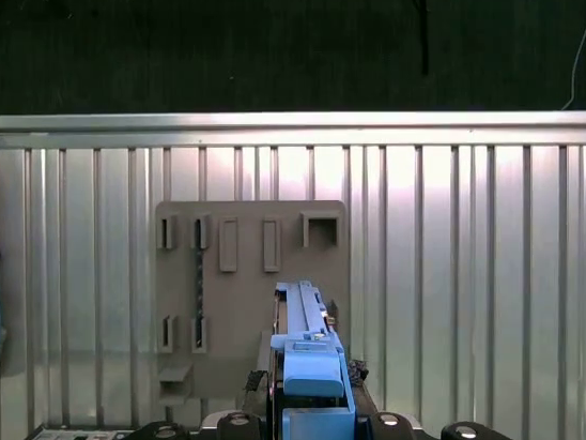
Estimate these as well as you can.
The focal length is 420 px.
Q: Can you tell how far the point at (352,28) is from the camera? Answer in m. Tell me briefly.
A: The point at (352,28) sits about 1.3 m away.
Q: what is distance of the point at (65,396) to the camera
Answer in m. Tell me briefly.
A: Depth: 0.5 m.
Q: Depth reading at the point at (220,0)? Answer in m. Tell me briefly.
A: 1.3 m from the camera.
